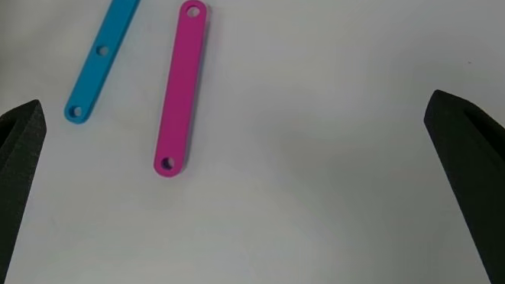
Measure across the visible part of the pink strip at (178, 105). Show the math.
Real span ~ 13.4 cm
Edges: (167, 177), (195, 0)
Span in pixels = sqrt((195 - 167)**2 + (177 - 0)**2) = 179 px
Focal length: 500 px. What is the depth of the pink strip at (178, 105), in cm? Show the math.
Distance = focal length * real span / span in pixels = 500 * 13.4 / 179 = 37.4 cm
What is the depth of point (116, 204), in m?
0.357
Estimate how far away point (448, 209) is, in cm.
32.4
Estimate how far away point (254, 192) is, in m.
0.345
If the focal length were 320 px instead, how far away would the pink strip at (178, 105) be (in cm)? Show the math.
Distance = focal length * real span / span in pixels = 320 * 13.4 / 179 = 24.0 cm
